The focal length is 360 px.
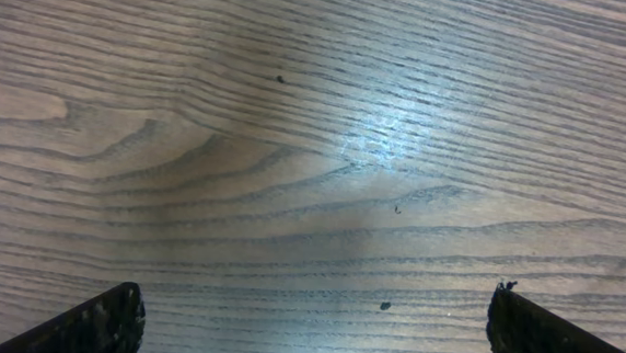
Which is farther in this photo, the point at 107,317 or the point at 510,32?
the point at 510,32

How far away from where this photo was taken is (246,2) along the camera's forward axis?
160mm

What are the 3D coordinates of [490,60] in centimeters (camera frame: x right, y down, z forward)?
(8.4, -5.4, 16.5)

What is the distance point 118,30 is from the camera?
0.525 feet

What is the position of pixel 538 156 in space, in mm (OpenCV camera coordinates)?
(111, -10, 171)

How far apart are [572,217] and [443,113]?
0.086 metres

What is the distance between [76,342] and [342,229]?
120mm

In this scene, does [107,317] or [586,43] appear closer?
[107,317]

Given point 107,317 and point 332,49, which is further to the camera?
point 332,49

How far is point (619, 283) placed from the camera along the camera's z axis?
18.0 centimetres

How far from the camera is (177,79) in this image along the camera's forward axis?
0.163 m

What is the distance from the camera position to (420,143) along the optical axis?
169 millimetres

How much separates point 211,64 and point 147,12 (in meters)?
0.036

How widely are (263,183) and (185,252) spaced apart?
0.051 meters

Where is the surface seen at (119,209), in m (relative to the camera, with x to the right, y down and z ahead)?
(-0.091, 0.016, 0.170)

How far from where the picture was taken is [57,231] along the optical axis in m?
0.170

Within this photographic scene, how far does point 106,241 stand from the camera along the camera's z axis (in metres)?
0.171

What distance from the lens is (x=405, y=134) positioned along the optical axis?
168 mm

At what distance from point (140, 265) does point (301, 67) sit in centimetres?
12.2

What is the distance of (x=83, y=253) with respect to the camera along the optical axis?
0.172 m

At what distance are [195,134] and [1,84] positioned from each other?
0.088 metres
